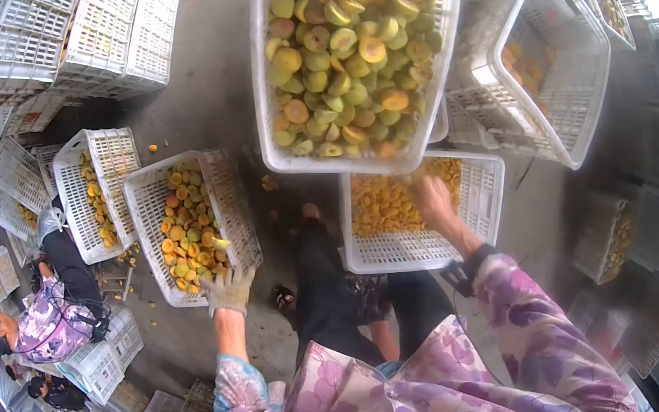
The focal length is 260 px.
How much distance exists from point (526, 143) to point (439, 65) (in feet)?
1.026

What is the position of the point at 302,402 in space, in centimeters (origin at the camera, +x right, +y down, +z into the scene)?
(-4.4, 32.7, 34.7)

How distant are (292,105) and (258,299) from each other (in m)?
0.903

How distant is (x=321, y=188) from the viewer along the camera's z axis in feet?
3.387

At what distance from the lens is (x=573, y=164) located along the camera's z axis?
1.233 ft

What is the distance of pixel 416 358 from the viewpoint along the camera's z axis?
39.1 centimetres

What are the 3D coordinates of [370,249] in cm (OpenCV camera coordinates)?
(13.9, 14.5, 86.5)

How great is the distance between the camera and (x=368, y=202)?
3.091ft

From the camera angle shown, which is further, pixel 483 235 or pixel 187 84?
pixel 187 84

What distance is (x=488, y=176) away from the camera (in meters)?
0.743

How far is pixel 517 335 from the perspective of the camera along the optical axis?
25.1 centimetres

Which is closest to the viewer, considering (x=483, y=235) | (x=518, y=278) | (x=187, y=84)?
(x=518, y=278)

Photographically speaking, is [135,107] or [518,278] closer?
[518,278]

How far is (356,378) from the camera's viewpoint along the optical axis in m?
0.360

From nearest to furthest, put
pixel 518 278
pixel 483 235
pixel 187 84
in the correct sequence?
pixel 518 278 < pixel 483 235 < pixel 187 84

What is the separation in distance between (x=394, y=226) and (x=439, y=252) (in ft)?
0.677

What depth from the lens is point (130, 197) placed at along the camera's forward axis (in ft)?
2.241

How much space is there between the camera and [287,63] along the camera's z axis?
44.6cm

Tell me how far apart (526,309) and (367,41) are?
0.484m

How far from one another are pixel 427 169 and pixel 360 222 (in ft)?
1.042

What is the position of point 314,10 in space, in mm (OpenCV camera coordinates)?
(-24, -334, 357)

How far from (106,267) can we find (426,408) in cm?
156.4
